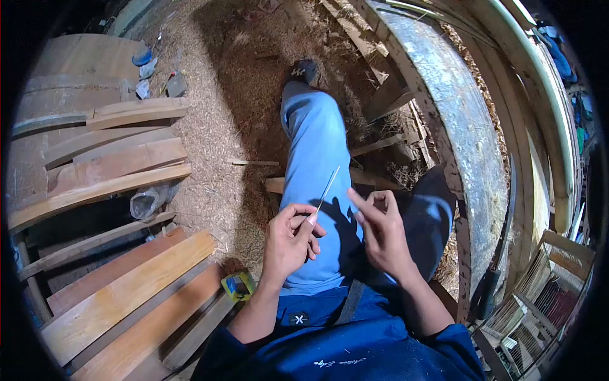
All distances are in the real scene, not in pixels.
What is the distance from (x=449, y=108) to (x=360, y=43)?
570mm

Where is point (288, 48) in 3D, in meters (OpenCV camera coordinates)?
(-0.081, -0.705, 0.758)

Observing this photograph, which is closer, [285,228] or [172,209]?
[285,228]

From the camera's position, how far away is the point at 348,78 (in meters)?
0.72

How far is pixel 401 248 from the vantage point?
0.869 ft

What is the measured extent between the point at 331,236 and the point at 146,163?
33.26 inches

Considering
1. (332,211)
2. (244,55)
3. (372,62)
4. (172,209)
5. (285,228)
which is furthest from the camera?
(172,209)

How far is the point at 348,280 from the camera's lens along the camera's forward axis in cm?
34.0

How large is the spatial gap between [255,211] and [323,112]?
584 millimetres

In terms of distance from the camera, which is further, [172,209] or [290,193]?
[172,209]

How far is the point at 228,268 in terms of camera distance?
889 mm

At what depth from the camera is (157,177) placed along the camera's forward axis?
2.103ft

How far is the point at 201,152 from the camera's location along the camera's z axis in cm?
82.2

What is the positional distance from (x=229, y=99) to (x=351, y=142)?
600mm

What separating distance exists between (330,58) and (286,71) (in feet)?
0.69

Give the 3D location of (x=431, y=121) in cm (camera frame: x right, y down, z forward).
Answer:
(21.0, -11.9, 25.8)

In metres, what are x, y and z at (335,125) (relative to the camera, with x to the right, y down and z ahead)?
(0.056, -0.129, 0.352)

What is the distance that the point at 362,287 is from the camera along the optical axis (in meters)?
0.32

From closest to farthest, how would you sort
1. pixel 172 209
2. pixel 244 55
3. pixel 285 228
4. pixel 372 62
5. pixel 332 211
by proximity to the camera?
pixel 285 228 < pixel 332 211 < pixel 372 62 < pixel 244 55 < pixel 172 209

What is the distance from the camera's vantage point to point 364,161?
0.73m

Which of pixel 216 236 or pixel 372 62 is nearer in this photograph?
pixel 372 62

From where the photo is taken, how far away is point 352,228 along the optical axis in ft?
1.24

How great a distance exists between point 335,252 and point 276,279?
0.12m
